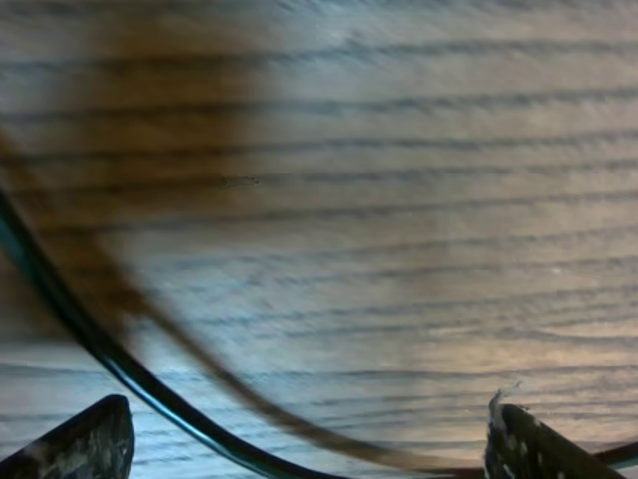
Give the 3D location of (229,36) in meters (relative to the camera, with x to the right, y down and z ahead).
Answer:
(-0.016, -0.037, 0.090)

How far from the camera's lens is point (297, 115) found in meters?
0.097

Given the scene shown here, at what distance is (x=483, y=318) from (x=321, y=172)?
0.058 m

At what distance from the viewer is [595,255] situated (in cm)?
12.5

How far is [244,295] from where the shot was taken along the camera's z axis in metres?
0.107

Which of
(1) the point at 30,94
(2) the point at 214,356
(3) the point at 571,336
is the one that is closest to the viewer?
(1) the point at 30,94

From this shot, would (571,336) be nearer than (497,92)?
No

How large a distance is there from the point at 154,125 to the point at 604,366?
135mm

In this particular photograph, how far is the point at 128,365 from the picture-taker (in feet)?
0.343

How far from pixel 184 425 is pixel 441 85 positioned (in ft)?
0.310

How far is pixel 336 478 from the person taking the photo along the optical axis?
12.9 centimetres

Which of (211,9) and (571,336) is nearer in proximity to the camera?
(211,9)

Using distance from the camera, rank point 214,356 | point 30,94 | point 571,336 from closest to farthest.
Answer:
point 30,94 → point 214,356 → point 571,336

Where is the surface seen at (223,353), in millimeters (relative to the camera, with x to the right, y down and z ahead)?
(-22, 26, 110)

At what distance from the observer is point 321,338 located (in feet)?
0.376

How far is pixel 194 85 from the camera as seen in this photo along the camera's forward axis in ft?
0.300

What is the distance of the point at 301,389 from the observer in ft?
0.387

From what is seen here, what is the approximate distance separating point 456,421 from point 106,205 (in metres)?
0.104

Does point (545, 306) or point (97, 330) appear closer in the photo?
point (97, 330)

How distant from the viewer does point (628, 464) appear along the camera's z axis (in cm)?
15.4

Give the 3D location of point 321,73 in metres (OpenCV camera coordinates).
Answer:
(0.000, -0.032, 0.096)

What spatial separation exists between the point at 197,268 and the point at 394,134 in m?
0.050

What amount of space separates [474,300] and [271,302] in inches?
2.00
